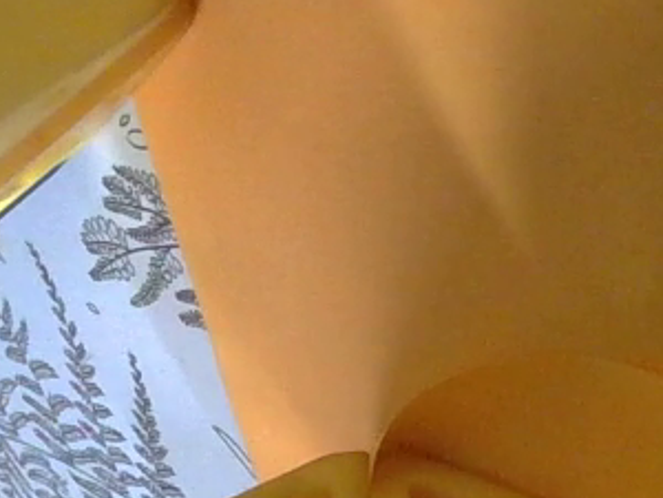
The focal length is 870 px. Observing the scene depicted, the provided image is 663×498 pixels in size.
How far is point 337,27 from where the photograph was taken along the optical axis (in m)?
0.07

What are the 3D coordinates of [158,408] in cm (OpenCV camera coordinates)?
(-2.6, 2.4, 13.3)

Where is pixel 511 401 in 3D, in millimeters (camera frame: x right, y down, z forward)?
(16, 14, 78)

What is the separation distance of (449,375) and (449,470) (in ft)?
0.03

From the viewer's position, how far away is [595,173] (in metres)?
0.06

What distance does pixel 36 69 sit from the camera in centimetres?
6.5

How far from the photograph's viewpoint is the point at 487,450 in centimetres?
8.3

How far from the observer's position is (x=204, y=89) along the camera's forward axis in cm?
9.3

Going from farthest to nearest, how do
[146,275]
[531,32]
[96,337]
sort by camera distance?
[96,337] > [146,275] > [531,32]

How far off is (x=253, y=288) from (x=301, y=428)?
0.060ft

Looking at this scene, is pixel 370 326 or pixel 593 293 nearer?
pixel 593 293

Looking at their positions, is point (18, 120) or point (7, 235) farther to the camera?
point (7, 235)

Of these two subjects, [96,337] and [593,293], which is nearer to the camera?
[593,293]

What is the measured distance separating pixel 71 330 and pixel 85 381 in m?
0.01

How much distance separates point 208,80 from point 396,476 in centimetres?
4.5

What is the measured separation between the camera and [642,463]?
0.232 ft

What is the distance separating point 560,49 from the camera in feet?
0.20

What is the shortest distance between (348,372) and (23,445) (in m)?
0.12

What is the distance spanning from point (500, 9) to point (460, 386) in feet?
0.12

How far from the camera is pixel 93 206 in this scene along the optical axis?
0.402 ft

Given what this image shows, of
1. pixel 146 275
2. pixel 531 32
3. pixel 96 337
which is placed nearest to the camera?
pixel 531 32

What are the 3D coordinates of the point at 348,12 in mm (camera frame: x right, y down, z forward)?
(1, -20, 73)

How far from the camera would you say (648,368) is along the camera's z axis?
67 mm
